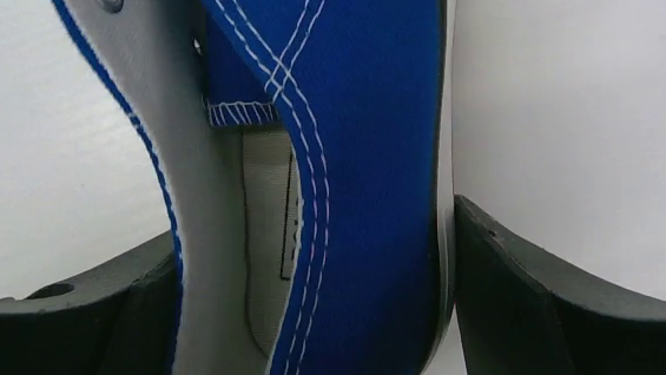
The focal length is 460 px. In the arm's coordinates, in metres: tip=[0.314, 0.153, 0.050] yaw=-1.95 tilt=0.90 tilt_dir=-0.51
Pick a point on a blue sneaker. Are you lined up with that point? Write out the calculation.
Blue sneaker: pixel (277, 74)
Where the gripper would land, going straight down: (345, 206)
Error right in the picture ≈ -0.022 m
Error up in the picture ≈ 0.034 m
Picture right, in the arm's axes = (cos(yaw), sin(yaw)) = (cos(-1.95), sin(-1.95)) = (-0.370, -0.929)
Picture up, in the arm's axes = (-sin(yaw), cos(yaw)) = (0.929, -0.370)
Move = error right × picture right + error up × picture up = -0.022 × (-0.370, -0.929) + 0.034 × (0.929, -0.370) = (0.040, 0.008) m
Goal = tip + move = (0.314, 0.153) + (0.040, 0.008) = (0.354, 0.161) m
Distance to move = √(0.040² + 0.008²) = 0.041 m
Lined up (within 0.02 m)? 0.041 ≥ 0.02, so no
